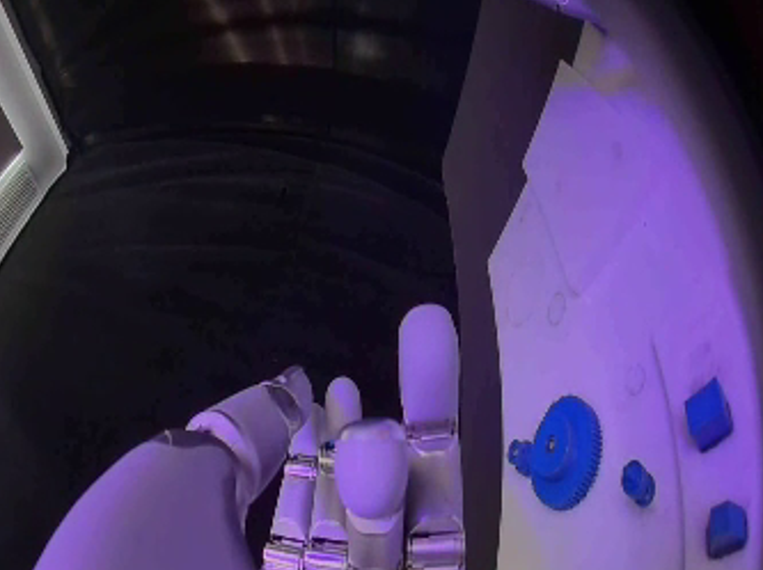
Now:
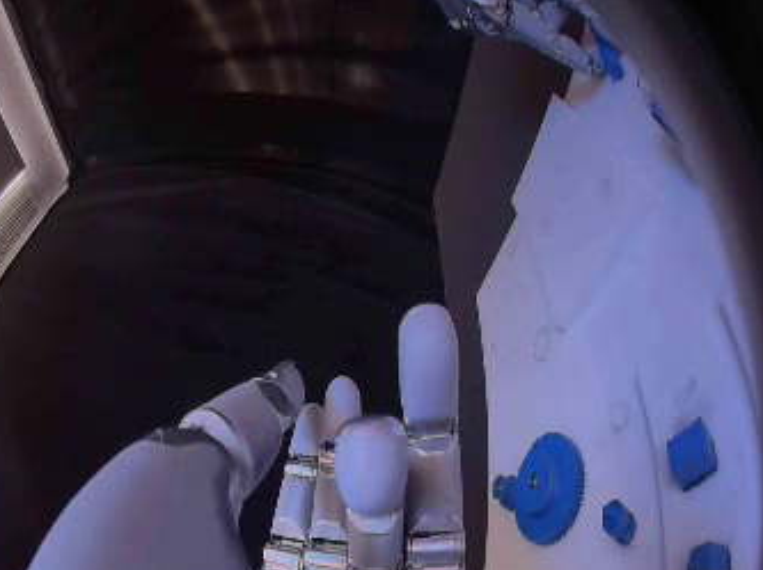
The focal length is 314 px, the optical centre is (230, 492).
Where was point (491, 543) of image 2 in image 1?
[506, 511]
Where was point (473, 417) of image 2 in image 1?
[485, 387]
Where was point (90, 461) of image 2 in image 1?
[97, 439]
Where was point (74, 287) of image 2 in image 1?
[76, 266]
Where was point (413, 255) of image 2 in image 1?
[421, 224]
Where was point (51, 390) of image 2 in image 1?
[56, 370]
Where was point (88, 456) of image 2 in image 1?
[95, 434]
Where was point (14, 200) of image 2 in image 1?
[12, 183]
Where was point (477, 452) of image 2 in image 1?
[491, 419]
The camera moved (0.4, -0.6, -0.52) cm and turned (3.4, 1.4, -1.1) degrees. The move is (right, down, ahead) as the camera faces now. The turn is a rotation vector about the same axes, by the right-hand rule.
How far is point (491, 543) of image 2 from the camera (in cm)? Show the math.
In image 1: (506, 511)
Lens distortion: too large to triangulate
Depth ≈ 21.6 cm
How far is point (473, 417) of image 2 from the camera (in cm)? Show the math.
In image 1: (485, 387)
Lens distortion: too large to triangulate
Depth ≈ 28.0 cm
